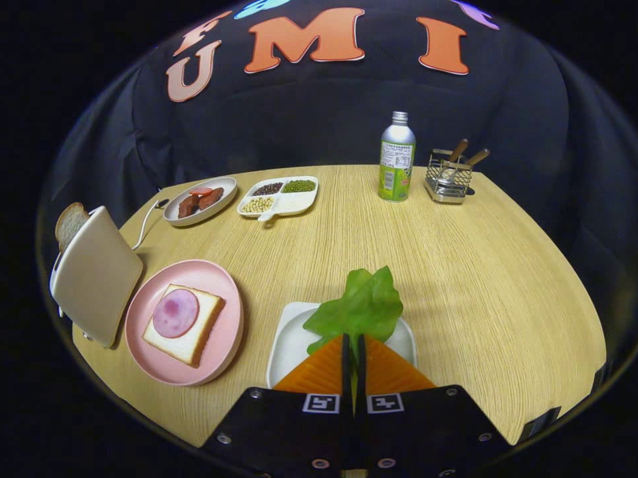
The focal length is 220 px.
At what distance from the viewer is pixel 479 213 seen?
36.3 centimetres

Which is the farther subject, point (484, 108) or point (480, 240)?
point (484, 108)

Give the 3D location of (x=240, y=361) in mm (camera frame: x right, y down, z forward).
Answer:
(-91, 148, 189)

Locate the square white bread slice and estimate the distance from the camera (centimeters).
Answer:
(189,346), 18.1 centimeters

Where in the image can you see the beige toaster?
(96,276)

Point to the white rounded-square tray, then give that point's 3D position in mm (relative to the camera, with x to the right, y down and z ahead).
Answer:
[292, 346], at (-31, 124, 196)

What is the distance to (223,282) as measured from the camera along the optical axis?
26.6cm

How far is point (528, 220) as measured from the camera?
1.080ft

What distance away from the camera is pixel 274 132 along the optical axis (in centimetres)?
62.4

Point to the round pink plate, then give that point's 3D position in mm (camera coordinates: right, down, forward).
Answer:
(225, 332), at (-111, 119, 211)

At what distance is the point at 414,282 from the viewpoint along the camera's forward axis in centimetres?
25.4

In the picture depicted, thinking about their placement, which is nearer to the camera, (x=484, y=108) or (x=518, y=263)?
(x=518, y=263)

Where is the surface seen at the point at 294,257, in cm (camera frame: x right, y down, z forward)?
(-3.7, 3.0, 32.0)

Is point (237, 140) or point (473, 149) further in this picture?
point (237, 140)

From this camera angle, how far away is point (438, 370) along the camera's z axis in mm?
153

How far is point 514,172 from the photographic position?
51.6 centimetres

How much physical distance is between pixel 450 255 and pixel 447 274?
0.149 feet

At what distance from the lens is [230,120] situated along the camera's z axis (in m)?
0.604

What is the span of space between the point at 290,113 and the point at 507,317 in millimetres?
758

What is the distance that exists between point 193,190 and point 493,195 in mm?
784

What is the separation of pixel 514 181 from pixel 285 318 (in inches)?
35.06
